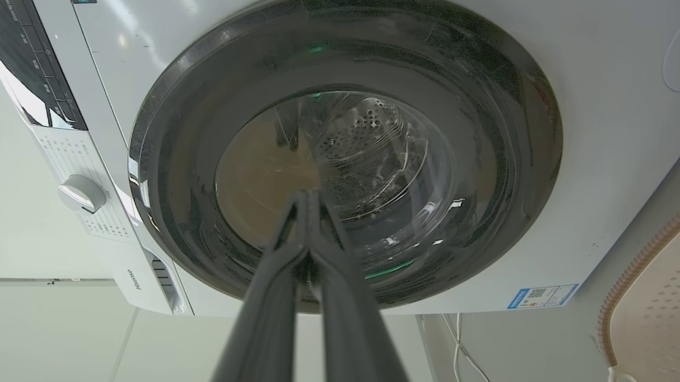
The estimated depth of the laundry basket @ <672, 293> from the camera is 40.7 centimetres.
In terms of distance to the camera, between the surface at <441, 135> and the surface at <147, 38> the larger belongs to the surface at <441, 135>.
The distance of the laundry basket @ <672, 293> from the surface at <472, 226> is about 22.4 centimetres.
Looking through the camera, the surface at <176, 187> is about 38.4 centimetres away.
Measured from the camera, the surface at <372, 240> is 55.8 centimetres away.
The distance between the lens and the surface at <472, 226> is 47.4 centimetres.
